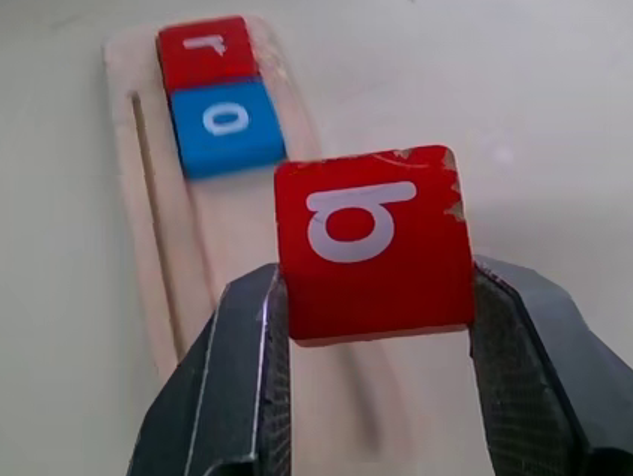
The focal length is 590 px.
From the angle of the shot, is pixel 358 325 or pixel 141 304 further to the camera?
pixel 141 304

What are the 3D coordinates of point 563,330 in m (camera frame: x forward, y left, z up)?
(0.070, -0.029, -0.011)

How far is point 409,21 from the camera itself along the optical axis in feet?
0.764

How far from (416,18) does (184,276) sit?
0.141 meters

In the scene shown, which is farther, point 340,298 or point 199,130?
point 199,130

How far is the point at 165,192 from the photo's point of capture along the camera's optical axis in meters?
0.179

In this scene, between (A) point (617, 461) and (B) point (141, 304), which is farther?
(B) point (141, 304)

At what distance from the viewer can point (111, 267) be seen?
0.169 m

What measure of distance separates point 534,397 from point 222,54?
16.7 cm

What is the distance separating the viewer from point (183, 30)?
206 millimetres

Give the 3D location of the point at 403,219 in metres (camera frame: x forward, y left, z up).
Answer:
(0.096, -0.014, 0.003)

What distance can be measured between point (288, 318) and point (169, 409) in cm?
3.1

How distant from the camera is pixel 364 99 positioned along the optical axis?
21.0cm

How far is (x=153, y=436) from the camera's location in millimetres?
62

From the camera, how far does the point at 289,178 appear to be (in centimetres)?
10.1

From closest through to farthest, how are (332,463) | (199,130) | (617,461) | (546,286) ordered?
(617,461)
(546,286)
(332,463)
(199,130)

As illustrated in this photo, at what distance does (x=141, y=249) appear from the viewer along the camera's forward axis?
17.1cm

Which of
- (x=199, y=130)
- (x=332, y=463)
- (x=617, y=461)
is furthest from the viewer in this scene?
(x=199, y=130)

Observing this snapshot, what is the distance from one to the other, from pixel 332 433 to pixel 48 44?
170 mm

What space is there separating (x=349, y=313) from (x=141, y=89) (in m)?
0.139

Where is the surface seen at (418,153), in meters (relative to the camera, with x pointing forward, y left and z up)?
(0.099, -0.017, 0.014)

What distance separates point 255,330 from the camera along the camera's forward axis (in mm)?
75

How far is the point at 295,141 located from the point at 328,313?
10.7 cm
